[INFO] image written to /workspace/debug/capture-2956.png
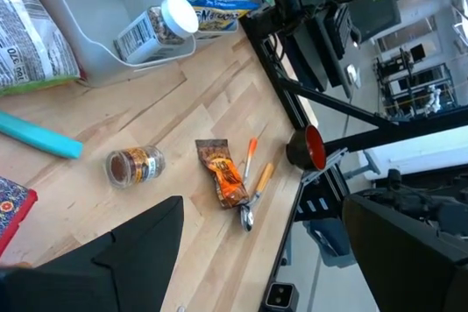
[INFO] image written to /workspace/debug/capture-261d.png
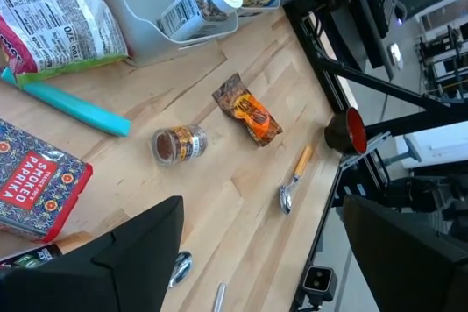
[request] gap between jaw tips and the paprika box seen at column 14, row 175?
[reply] 7.2 inches
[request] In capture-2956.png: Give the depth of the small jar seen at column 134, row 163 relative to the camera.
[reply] 11.9 inches
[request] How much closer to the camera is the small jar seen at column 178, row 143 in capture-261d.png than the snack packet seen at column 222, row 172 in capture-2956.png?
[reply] 6.1 inches
